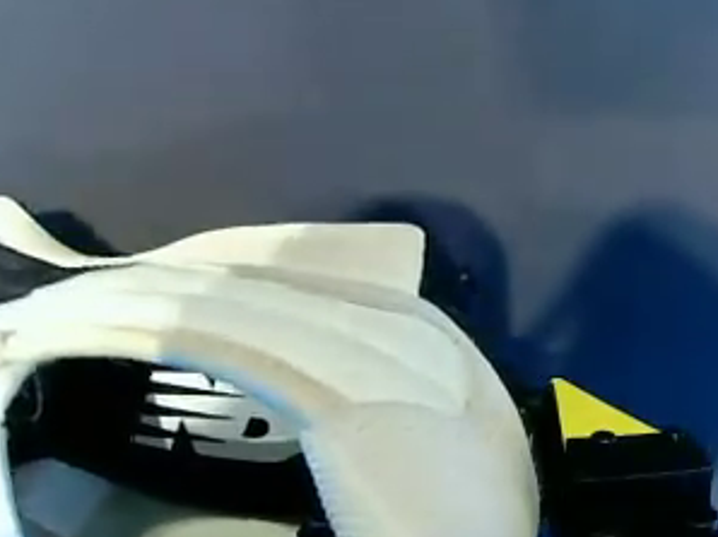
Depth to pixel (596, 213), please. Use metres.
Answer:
~0.196m
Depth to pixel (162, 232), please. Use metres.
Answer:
~0.199m
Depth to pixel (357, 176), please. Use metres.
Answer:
~0.198m
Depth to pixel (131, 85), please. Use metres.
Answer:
~0.200m
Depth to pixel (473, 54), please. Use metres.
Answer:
~0.198m
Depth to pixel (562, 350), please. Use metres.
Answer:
~0.195m
